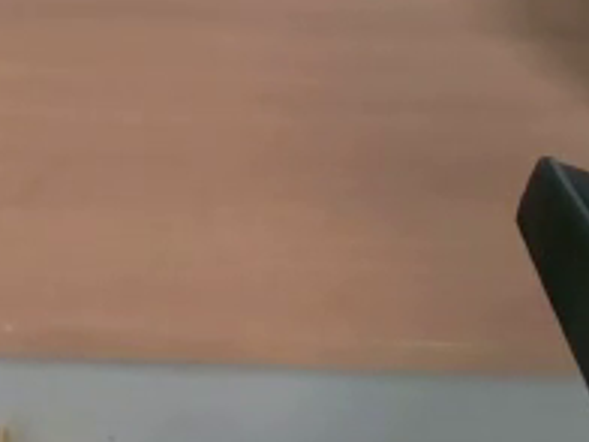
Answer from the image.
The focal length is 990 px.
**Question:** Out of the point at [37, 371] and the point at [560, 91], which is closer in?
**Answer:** point at [37, 371]

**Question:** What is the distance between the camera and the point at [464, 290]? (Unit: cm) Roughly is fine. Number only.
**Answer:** 45

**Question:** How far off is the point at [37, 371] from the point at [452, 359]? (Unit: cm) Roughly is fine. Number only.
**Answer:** 18

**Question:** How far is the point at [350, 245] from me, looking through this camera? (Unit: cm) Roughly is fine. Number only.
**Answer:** 46

